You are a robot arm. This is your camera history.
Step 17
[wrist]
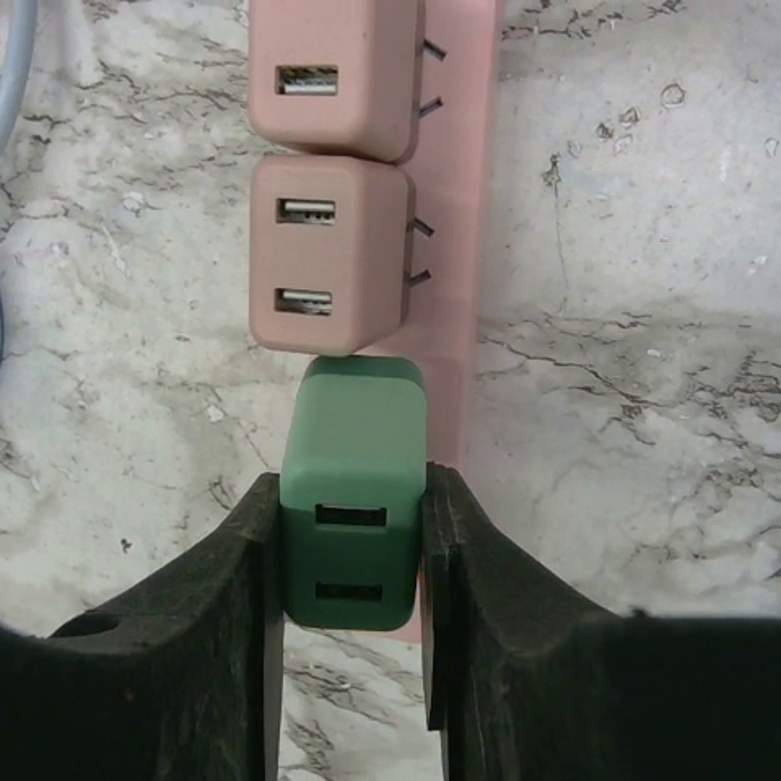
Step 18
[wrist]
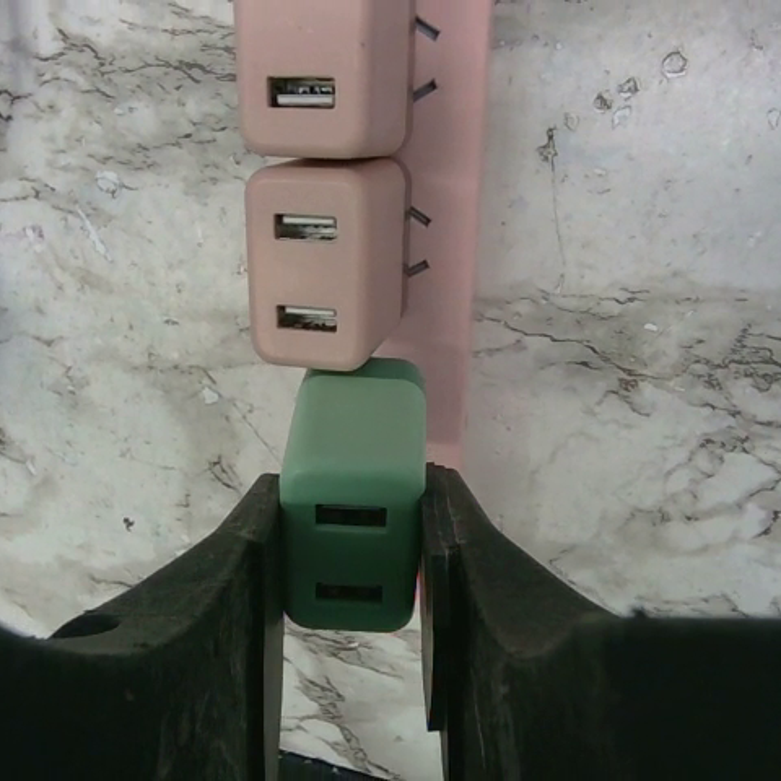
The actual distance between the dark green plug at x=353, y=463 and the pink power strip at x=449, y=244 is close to 7.6 cm.
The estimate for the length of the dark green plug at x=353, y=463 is 5.1 cm.
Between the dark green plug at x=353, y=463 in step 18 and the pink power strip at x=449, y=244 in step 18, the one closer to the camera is the dark green plug.
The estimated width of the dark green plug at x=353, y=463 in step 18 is 2.4 cm.
